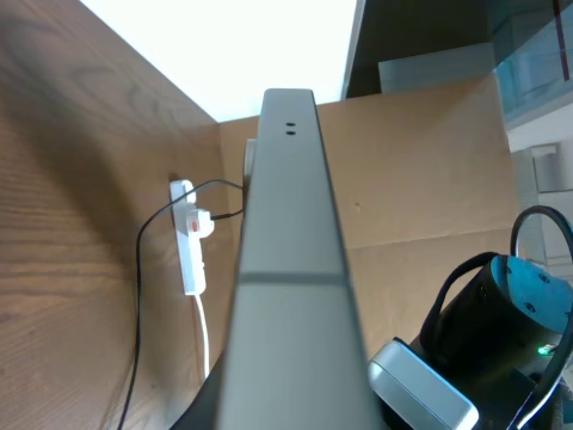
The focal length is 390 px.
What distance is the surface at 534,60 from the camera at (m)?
3.025 metres.
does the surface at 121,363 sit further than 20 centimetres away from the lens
Yes
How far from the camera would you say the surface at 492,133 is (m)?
I'd say 1.020 metres.
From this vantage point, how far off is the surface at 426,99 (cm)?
Estimated at 104.1 centimetres.
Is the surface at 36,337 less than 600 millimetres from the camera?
Yes
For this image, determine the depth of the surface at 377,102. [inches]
Roughly 41.6 inches from the viewpoint.
